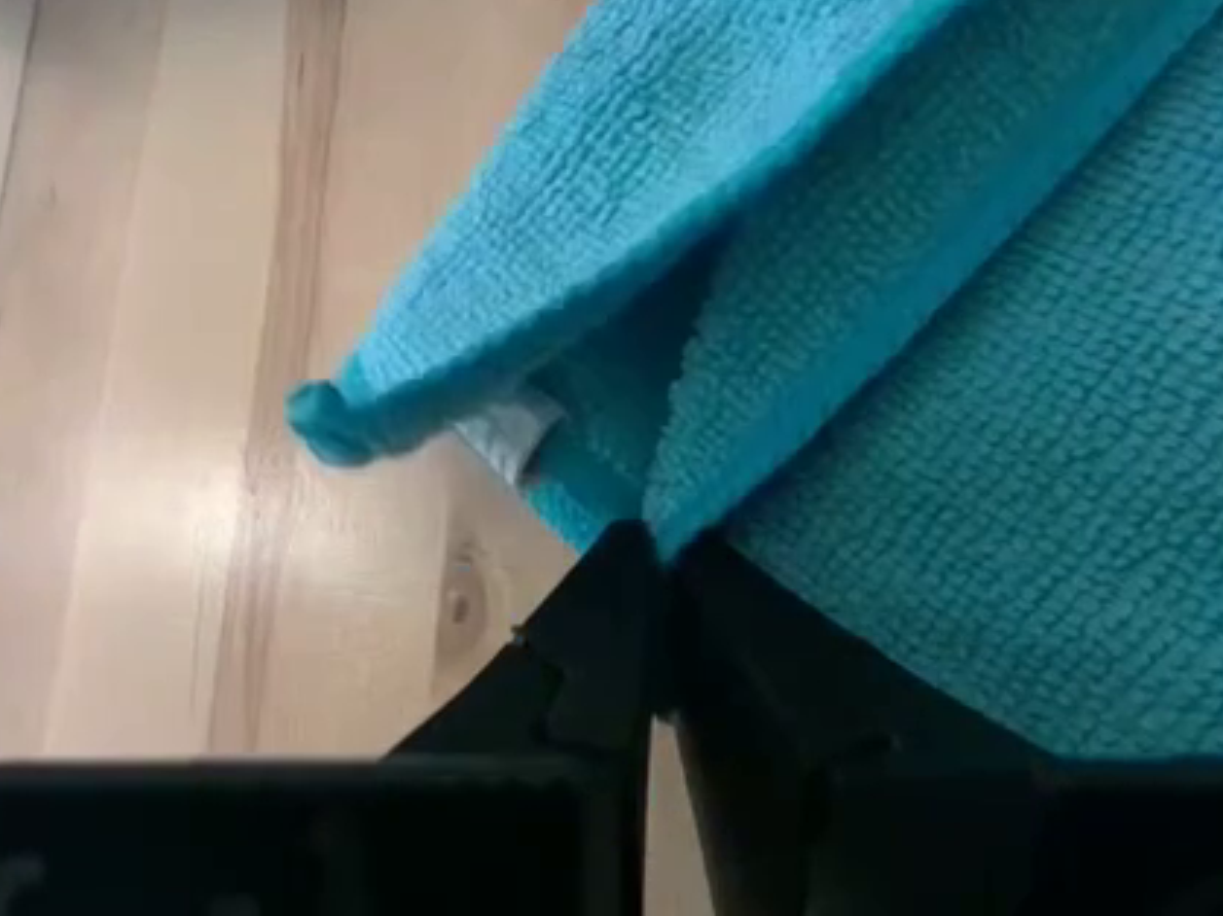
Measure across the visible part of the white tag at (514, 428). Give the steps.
Physical size ~ 1.1 cm
Opposite edges: (485, 458), (545, 398)
Size in the image = sqrt((545 - 485)**2 + (458 - 398)**2) = 85 px
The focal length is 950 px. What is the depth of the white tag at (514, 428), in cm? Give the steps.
Distance from the camera = focal length * physical size / size in the image = 950 * 1.1 / 85 = 12.3 cm
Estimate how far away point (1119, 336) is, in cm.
8.8
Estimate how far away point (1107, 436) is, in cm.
8.7
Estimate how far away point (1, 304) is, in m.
0.203
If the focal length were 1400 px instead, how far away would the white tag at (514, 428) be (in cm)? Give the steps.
Distance from the camera = focal length * physical size / size in the image = 1400 * 1.1 / 85 = 18.1 cm
